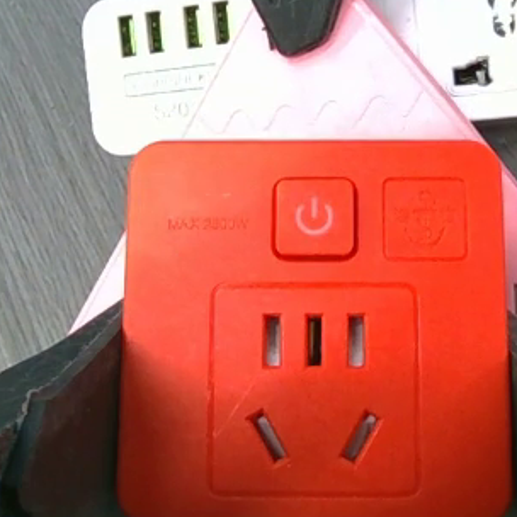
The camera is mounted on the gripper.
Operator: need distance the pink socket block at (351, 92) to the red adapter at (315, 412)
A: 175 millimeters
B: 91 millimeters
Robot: B
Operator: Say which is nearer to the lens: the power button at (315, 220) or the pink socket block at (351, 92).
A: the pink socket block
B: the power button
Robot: B
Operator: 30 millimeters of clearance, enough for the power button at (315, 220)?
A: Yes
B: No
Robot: A
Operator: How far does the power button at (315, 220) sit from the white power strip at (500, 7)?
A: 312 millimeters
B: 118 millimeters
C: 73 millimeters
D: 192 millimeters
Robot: B
